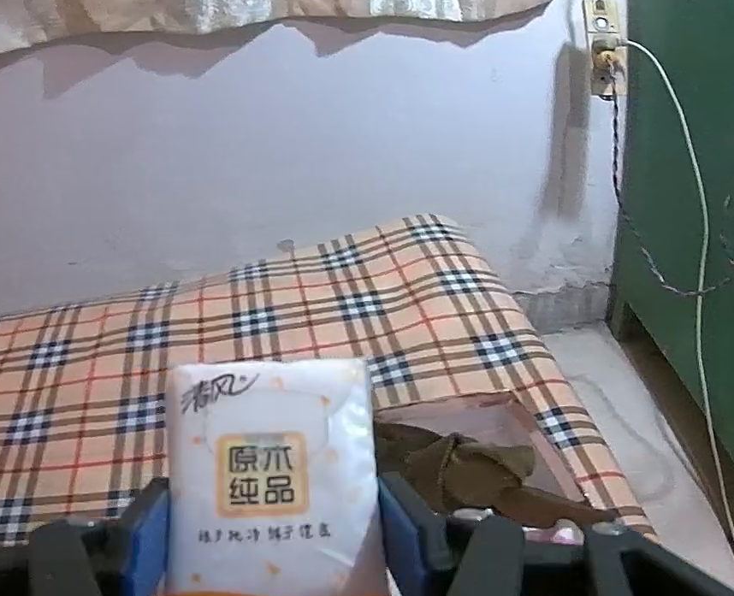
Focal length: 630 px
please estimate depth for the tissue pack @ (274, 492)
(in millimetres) 127 mm.
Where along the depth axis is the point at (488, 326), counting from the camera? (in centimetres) 55.1 cm.
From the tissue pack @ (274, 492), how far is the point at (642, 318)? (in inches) 44.8 in.
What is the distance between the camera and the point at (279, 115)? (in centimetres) 101.3 cm.
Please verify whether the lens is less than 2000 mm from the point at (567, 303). Yep.
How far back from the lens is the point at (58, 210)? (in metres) 1.029 m.
